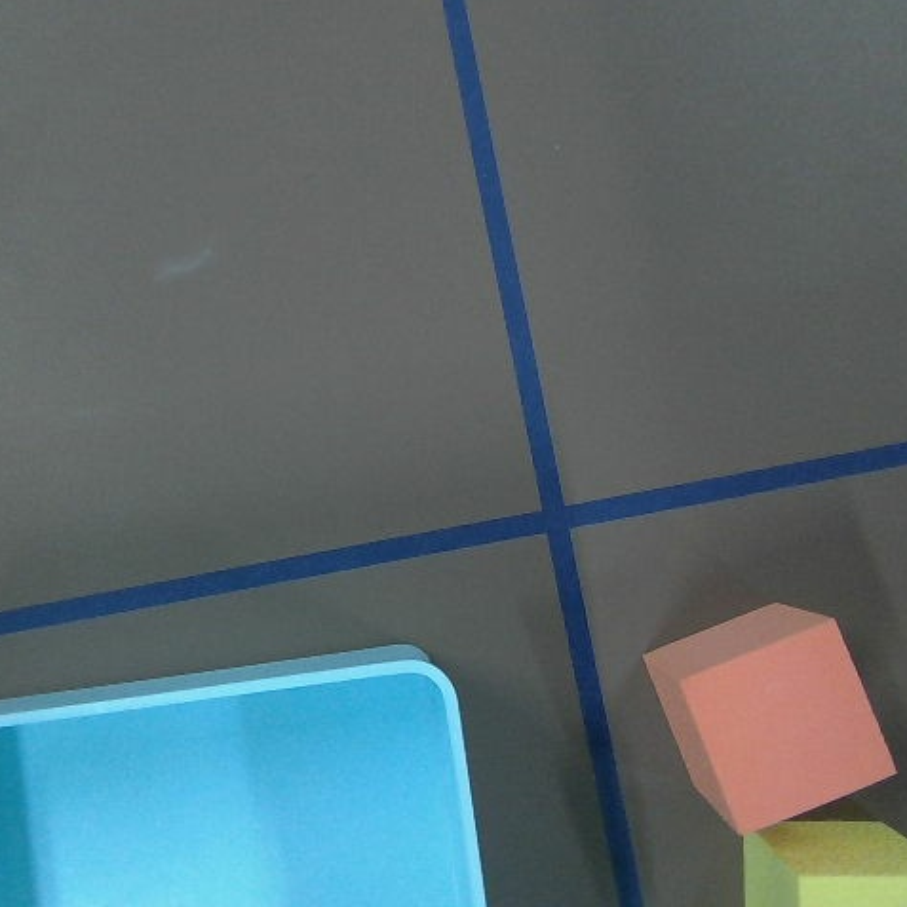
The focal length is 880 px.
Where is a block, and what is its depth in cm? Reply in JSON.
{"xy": [761, 693], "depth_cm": 32.8}
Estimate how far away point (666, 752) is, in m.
0.384
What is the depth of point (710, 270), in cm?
39.5
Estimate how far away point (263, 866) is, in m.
0.384
